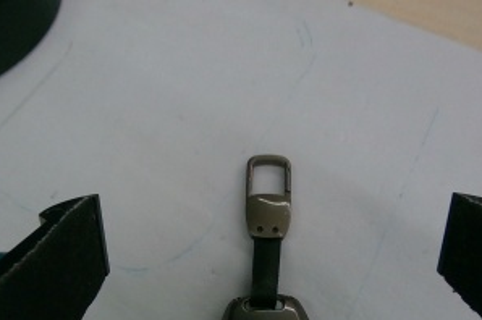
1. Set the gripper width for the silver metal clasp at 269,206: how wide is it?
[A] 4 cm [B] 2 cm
[B]
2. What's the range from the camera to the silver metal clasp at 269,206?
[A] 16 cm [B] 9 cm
[A]
